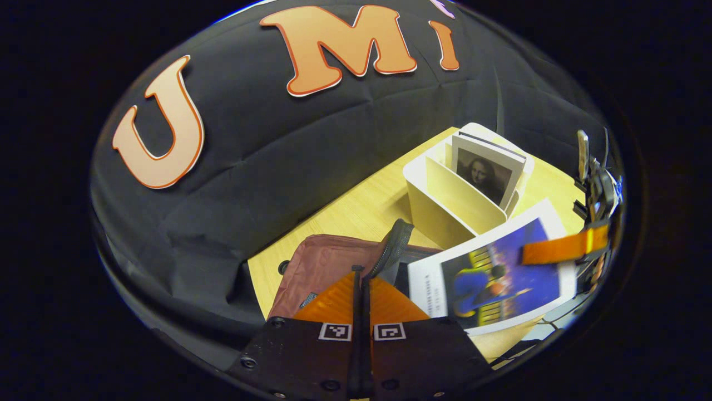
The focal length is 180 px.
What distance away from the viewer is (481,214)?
12.58 inches

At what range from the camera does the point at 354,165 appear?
0.509m

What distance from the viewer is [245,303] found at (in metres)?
0.449

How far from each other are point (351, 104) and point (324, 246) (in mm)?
376

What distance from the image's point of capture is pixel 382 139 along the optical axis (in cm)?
49.3

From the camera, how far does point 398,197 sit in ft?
1.760

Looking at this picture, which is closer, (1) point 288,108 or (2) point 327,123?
(1) point 288,108

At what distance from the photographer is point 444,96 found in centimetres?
47.6

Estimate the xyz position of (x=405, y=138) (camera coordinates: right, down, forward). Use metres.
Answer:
(0.170, -0.253, 0.549)

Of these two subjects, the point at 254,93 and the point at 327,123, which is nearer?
the point at 254,93

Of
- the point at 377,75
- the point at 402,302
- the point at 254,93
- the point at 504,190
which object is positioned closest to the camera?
the point at 402,302

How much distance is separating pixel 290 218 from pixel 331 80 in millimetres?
431

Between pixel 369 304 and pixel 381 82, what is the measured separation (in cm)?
47.1

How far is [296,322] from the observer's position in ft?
0.224

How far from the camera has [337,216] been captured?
54.8 centimetres

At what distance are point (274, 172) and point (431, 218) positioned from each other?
373 mm

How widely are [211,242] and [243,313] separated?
320mm

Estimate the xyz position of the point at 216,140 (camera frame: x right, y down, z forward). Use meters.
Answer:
(-0.272, -0.143, 0.248)

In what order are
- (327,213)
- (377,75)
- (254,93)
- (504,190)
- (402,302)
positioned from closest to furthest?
(402,302)
(254,93)
(504,190)
(377,75)
(327,213)

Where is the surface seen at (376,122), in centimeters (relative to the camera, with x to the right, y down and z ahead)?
(5.7, -24.8, 42.7)

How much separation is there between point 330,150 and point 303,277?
0.344 metres

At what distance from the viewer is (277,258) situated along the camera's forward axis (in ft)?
1.640

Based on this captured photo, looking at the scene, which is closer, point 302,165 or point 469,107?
point 302,165
